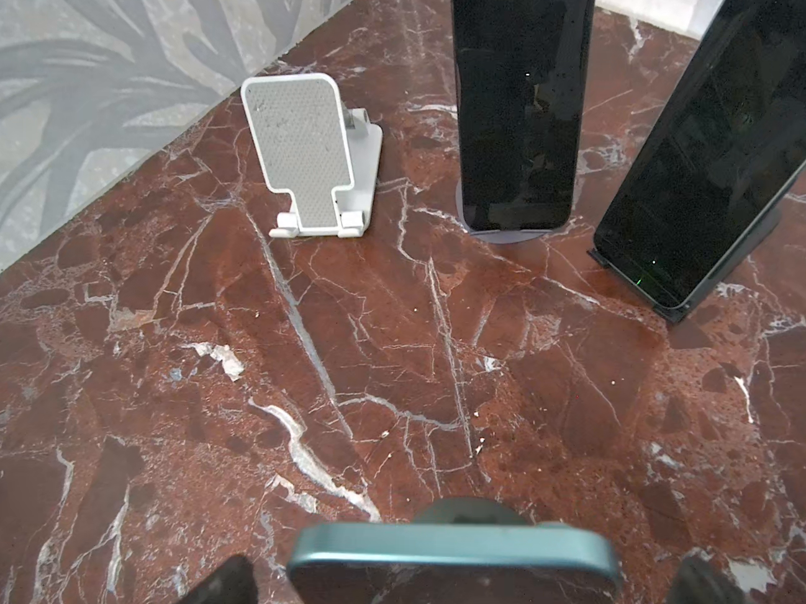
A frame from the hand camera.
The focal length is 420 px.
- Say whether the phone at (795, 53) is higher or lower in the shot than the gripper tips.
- higher
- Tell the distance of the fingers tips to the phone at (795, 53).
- around 23.5 centimetres
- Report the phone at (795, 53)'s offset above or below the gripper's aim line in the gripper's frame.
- 10.9 centimetres up
